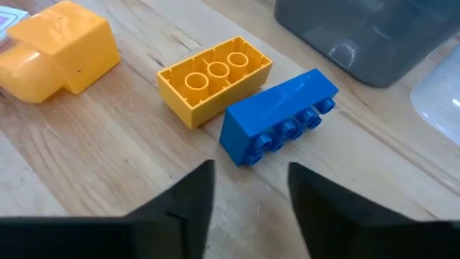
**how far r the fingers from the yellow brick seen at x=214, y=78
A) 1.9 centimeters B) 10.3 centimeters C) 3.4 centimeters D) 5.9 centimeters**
D

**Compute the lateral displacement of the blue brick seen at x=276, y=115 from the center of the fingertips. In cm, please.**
right: 1.2 centimeters

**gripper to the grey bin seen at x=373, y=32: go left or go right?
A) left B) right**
B

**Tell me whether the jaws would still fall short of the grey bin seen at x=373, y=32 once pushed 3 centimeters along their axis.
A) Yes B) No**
A

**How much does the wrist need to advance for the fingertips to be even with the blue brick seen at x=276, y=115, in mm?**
13 millimeters

